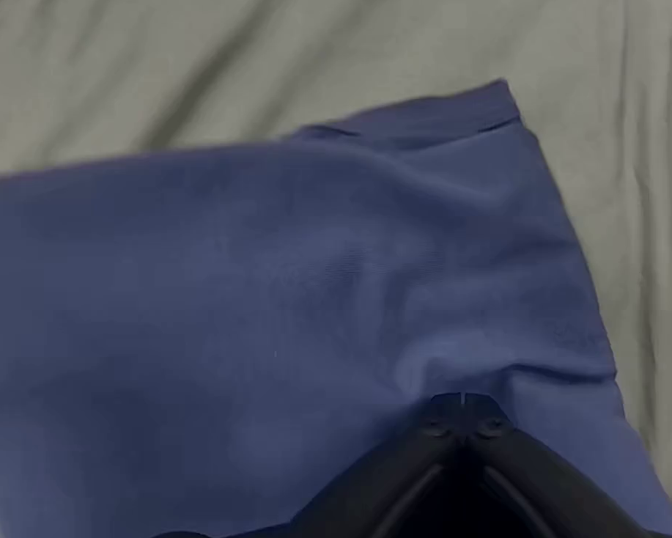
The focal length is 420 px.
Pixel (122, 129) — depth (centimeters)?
15.3
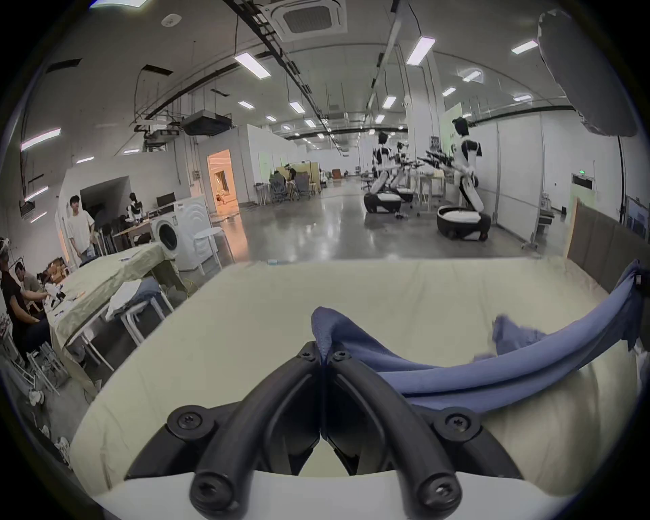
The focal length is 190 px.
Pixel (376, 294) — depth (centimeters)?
55.8
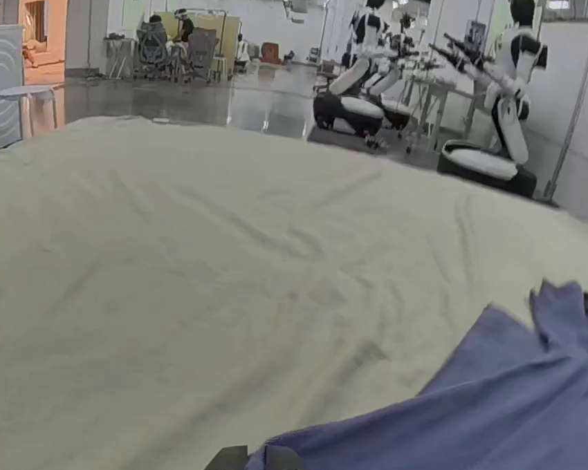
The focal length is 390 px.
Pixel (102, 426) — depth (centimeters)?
21.3
